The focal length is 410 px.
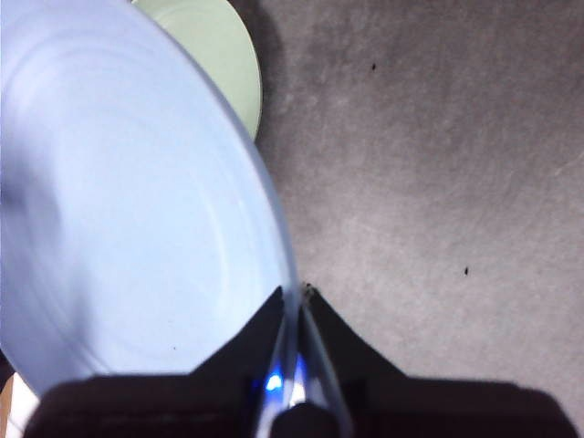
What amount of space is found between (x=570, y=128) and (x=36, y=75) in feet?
0.96

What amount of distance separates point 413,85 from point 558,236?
0.467ft

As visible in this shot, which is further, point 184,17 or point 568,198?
point 184,17

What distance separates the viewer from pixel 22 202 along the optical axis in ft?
0.68

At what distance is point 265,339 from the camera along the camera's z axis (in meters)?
0.09

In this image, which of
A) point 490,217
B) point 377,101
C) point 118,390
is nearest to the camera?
point 118,390

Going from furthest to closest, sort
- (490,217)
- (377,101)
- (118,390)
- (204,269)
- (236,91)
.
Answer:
(236,91) → (377,101) → (490,217) → (204,269) → (118,390)

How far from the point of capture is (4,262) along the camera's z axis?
224 millimetres

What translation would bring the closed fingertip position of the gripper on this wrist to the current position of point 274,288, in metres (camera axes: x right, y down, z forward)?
(-0.008, -0.003, 0.001)

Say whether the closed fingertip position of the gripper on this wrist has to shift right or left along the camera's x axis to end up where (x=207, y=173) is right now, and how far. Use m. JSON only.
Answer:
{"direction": "left", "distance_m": 0.033}

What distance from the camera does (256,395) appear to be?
72 millimetres

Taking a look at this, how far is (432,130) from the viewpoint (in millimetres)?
298

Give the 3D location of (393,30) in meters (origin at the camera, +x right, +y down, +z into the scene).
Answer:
(0.069, -0.137, 0.302)

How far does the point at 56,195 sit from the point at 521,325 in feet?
0.98

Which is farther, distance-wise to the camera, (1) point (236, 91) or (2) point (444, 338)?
(1) point (236, 91)

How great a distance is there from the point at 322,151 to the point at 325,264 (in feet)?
0.32

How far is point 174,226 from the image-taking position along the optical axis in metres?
0.17

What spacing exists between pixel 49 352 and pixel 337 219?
0.22 m

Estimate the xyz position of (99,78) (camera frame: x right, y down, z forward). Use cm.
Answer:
(-7.5, -5.3, 15.6)

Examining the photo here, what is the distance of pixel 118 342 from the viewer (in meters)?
0.20

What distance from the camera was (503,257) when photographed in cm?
28.8

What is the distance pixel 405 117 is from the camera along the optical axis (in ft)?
1.00

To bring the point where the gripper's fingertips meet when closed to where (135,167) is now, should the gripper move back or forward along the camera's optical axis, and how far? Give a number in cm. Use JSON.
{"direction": "forward", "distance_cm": 3.2}

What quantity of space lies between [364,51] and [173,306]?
238 millimetres

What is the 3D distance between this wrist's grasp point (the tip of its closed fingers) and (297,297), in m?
0.01

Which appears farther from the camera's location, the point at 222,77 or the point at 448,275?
the point at 222,77

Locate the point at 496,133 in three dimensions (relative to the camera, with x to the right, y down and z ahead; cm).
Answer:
(13.3, -5.7, 27.9)
